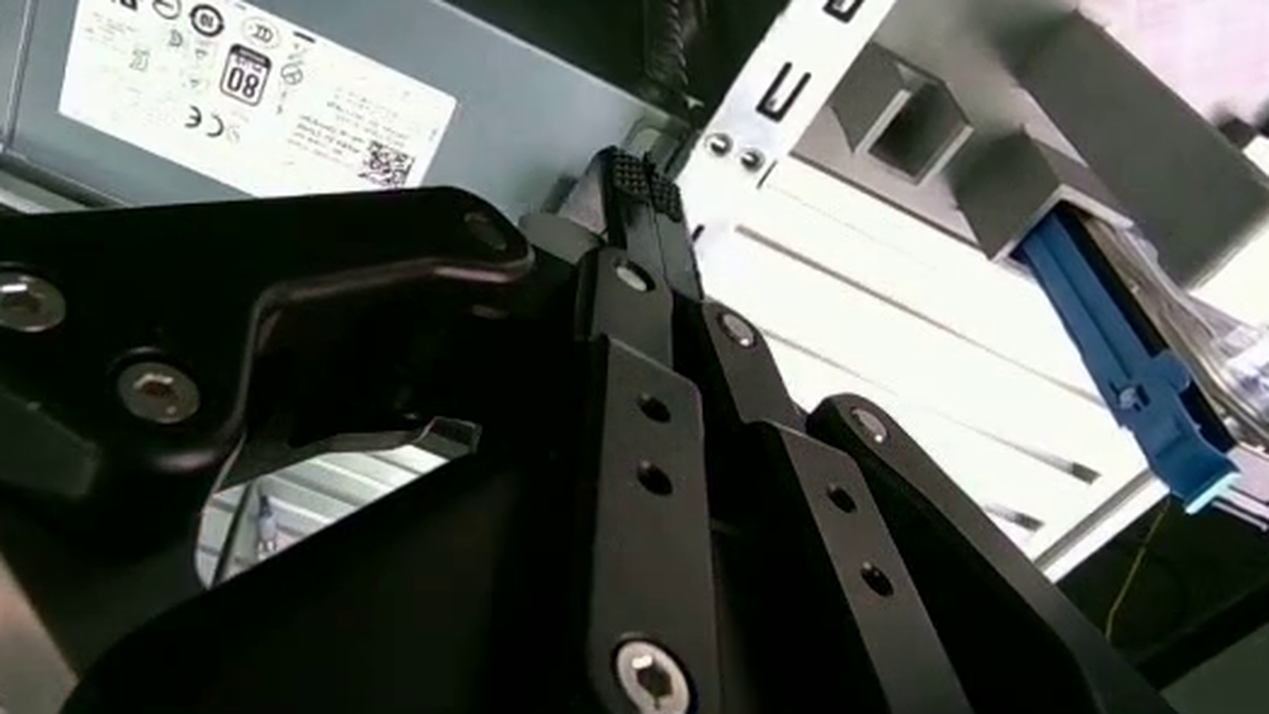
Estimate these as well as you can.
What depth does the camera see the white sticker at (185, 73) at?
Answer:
I'd say 0.200 m.
